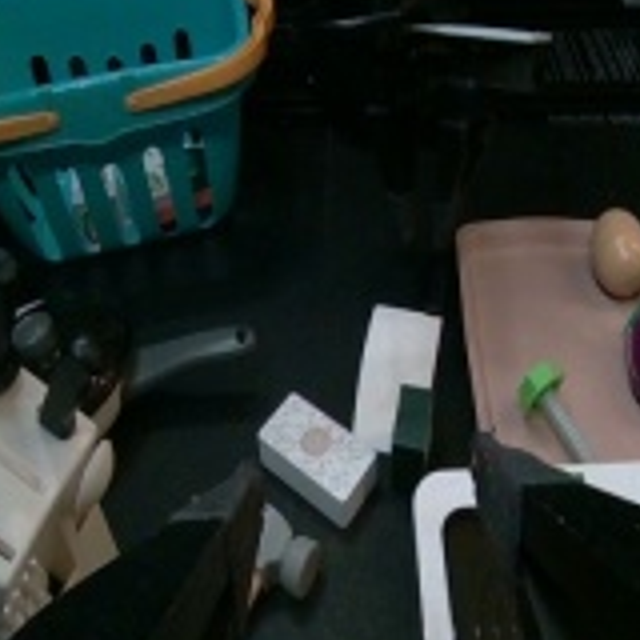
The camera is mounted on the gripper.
Distance from camera: which is greater, point [278, 446] or point [630, 198]? Use a full sentence.
=> Of point [278, 446] and point [630, 198], the one sitting further away is point [630, 198].
Distance from camera: which is greater, point [598, 54] or point [210, 186]? Use a full sentence.
=> Of point [598, 54] and point [210, 186], the one sitting further away is point [598, 54].
Distance from camera: which is greater, point [230, 190] or point [566, 330]? Use a full sentence.
=> Of point [230, 190] and point [566, 330], the one sitting further away is point [230, 190].
depth from camera for point [474, 278]
Use a full sentence.
=> From where the picture was taken, point [474, 278] is about 48.7 centimetres away.
